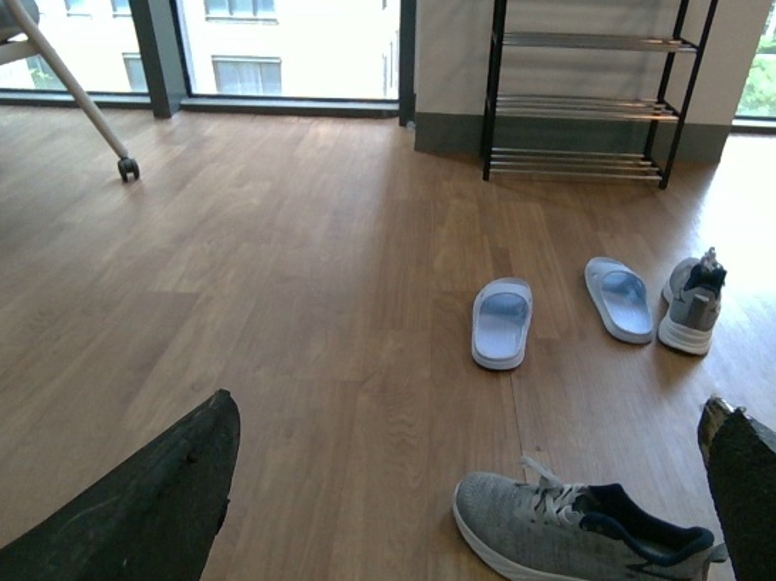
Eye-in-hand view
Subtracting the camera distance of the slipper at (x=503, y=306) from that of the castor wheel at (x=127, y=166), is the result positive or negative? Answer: positive
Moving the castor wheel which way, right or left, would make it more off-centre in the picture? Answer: left
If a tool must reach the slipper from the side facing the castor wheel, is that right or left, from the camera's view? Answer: left
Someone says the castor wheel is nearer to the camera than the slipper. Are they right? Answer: no
